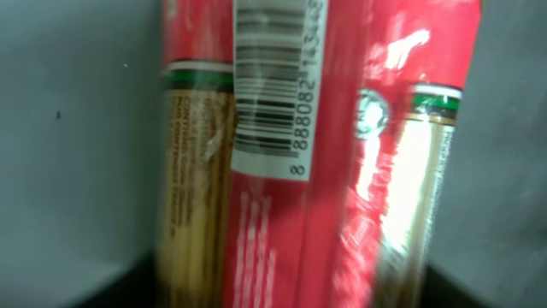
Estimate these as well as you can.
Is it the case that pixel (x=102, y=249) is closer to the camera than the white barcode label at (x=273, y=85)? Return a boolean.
false

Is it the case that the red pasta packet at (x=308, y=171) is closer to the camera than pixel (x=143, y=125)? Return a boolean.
true

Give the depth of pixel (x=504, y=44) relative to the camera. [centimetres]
9.2 centimetres

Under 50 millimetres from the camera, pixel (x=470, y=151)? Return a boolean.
false

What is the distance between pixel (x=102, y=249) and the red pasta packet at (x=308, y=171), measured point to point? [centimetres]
8.6 centimetres

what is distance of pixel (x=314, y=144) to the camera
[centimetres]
5.7 centimetres

